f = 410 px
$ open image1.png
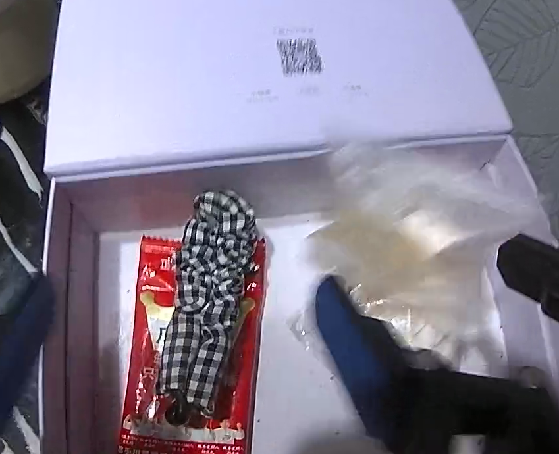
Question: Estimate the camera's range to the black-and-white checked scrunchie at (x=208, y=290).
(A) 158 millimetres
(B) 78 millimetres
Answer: A

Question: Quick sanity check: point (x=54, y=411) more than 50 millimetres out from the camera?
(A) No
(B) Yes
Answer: B

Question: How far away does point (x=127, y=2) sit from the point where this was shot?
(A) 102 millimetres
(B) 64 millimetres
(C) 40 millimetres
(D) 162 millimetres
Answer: D

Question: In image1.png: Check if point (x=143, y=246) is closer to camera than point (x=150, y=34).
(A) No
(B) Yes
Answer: A

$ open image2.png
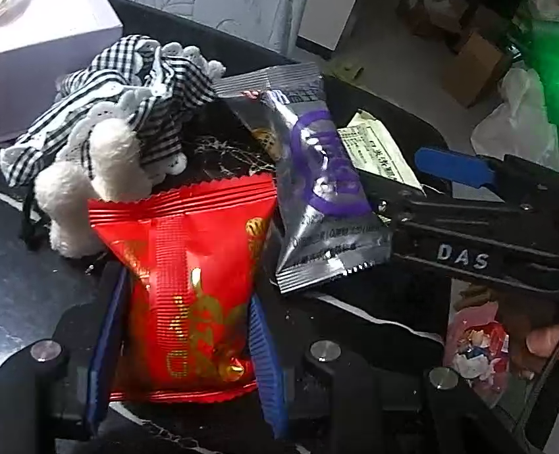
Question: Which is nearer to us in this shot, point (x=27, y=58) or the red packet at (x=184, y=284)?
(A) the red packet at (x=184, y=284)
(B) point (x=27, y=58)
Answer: A

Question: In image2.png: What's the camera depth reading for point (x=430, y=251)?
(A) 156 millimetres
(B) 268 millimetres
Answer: A

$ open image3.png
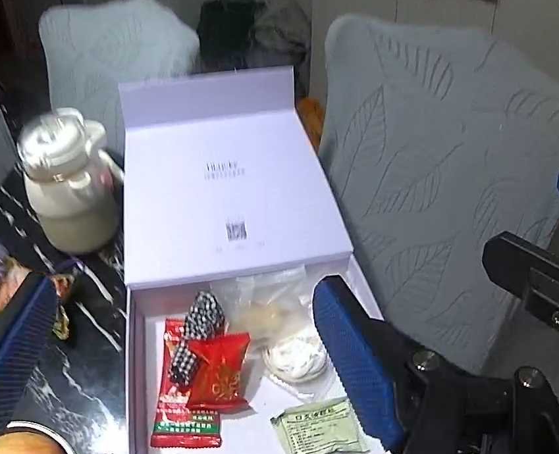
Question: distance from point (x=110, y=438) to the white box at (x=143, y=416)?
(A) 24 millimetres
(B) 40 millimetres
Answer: B

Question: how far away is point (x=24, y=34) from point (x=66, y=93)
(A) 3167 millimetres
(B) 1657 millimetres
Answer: A

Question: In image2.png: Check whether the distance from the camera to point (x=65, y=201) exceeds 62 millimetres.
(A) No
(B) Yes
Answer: B

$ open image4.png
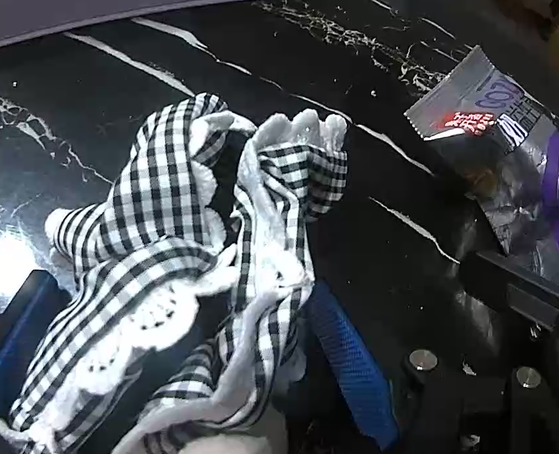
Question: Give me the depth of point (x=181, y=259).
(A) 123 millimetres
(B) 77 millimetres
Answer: B

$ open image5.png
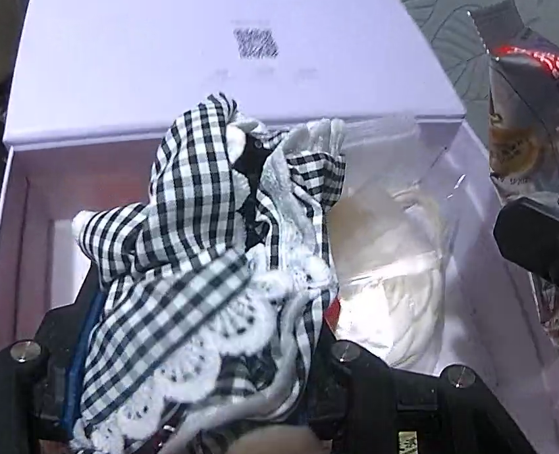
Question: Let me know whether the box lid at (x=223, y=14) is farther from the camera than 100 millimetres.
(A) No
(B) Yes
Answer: B

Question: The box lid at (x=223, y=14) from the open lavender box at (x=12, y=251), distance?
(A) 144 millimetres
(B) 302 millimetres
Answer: A

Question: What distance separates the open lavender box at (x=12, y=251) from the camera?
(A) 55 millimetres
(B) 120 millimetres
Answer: B

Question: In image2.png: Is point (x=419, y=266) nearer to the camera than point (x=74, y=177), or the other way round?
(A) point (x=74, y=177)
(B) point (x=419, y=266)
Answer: A

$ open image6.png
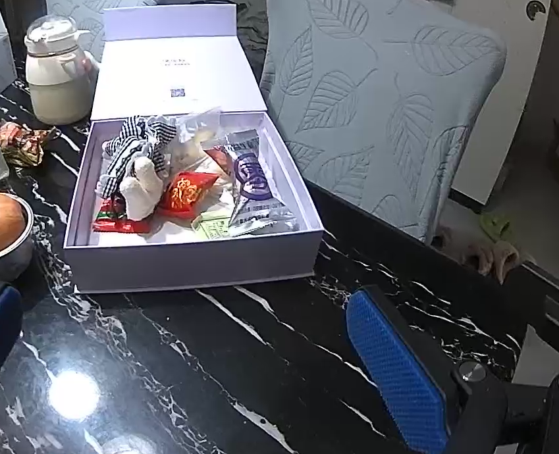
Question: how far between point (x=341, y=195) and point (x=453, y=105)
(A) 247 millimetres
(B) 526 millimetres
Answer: A

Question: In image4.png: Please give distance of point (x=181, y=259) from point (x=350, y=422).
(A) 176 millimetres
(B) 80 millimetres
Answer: B

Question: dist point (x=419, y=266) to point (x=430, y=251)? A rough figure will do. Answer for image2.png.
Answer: 8 millimetres

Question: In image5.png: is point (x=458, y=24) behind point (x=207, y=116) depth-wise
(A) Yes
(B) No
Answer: A

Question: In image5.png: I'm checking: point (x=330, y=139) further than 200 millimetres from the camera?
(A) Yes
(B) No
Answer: B

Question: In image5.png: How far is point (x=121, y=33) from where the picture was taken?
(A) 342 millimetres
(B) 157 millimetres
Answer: B

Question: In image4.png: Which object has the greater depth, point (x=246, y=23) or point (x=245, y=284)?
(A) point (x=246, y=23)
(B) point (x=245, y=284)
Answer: A

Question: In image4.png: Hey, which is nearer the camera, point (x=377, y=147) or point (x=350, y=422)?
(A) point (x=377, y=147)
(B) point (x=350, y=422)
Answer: B

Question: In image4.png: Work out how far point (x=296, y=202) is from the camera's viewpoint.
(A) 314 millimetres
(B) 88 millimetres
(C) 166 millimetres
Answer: B

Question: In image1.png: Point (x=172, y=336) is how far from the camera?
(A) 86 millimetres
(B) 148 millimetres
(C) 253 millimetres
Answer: B

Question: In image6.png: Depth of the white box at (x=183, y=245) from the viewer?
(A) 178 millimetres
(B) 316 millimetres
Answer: B

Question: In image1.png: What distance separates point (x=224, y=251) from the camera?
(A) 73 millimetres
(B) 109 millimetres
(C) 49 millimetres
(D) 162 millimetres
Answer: D

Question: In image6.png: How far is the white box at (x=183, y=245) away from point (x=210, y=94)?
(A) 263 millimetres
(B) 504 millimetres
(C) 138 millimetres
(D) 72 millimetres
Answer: A

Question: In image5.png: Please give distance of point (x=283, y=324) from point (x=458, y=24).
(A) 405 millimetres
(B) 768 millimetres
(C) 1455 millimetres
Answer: A

